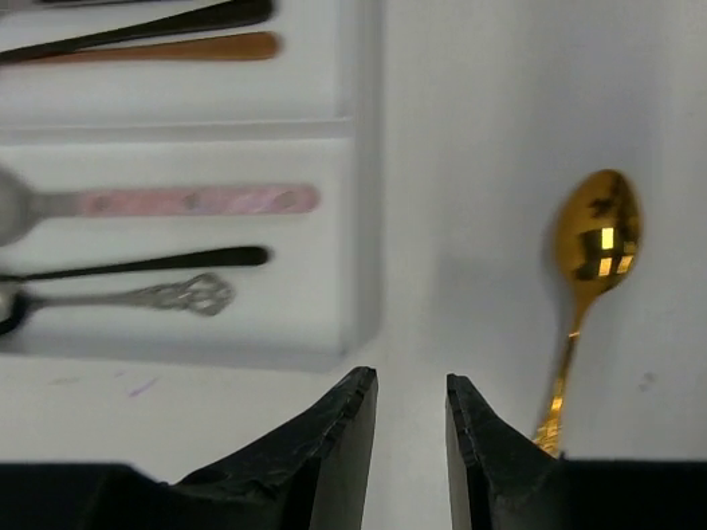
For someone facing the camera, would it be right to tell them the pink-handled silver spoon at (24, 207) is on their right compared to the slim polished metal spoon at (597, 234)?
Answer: yes
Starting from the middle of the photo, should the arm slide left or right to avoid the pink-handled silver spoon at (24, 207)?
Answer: right
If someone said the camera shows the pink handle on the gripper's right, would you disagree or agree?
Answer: disagree
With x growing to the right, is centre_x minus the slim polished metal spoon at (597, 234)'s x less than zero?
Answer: yes
